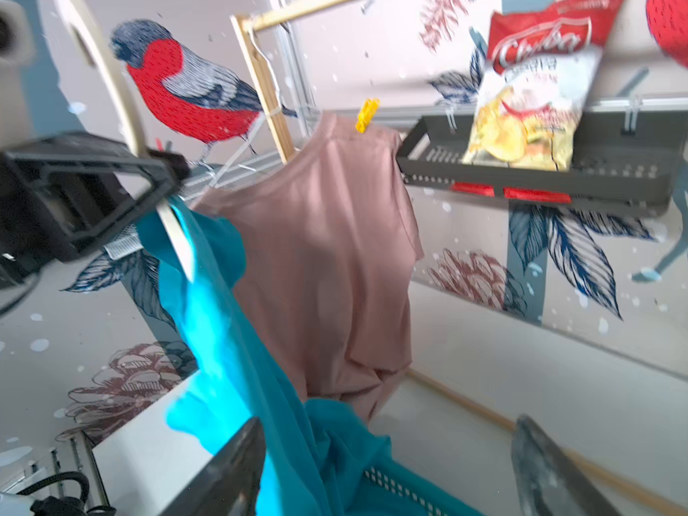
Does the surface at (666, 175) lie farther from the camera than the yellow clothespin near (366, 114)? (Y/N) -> N.
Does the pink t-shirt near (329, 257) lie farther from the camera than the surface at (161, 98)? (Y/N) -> N.
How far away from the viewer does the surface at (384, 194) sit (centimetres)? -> 58.4 cm.
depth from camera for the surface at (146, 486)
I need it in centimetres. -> 63.6 cm.
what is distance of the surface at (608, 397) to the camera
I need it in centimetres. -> 51.9 cm.
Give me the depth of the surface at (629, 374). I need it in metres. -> 0.538 m.
